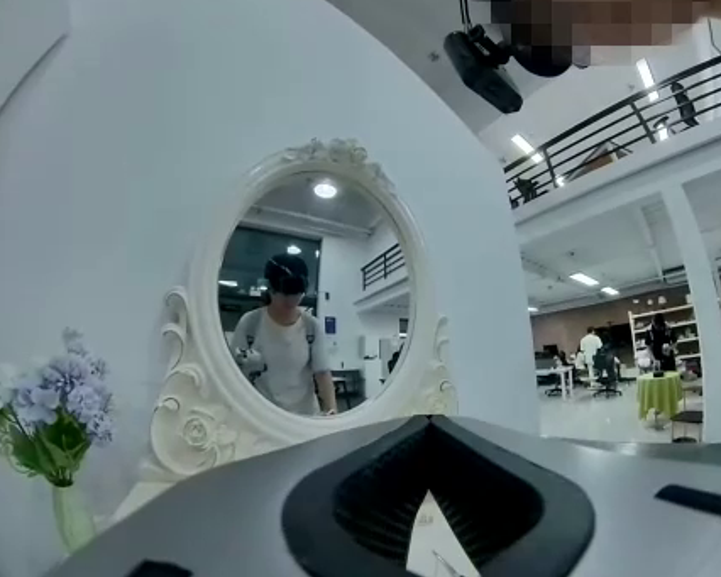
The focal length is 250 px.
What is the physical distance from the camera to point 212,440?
396 mm

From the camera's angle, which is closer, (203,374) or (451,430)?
(451,430)

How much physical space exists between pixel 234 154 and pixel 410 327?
58.2 centimetres

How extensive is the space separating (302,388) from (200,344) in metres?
0.209

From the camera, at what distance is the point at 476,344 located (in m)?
0.741

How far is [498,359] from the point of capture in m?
0.784

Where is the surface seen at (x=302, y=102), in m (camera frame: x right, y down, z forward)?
(-0.187, -0.512, 0.636)

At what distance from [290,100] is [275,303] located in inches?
21.26

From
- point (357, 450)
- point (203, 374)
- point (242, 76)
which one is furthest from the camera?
point (242, 76)

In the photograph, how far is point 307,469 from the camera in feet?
0.225

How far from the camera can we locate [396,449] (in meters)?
0.081

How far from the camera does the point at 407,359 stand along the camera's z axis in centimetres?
59.8

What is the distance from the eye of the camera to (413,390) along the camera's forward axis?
1.909 ft

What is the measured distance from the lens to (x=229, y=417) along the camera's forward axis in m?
0.422

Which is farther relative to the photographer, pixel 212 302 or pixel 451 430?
pixel 212 302

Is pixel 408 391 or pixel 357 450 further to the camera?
pixel 408 391

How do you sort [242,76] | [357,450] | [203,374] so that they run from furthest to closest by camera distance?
1. [242,76]
2. [203,374]
3. [357,450]

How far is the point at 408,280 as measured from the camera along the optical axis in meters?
0.698

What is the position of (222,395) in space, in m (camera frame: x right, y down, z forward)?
(-0.246, 0.181, 0.424)

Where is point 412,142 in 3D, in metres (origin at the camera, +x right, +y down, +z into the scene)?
(0.165, -0.528, 0.835)

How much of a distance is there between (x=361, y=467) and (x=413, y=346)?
0.570 meters

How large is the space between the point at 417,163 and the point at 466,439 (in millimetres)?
899

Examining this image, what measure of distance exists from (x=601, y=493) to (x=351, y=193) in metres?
0.722
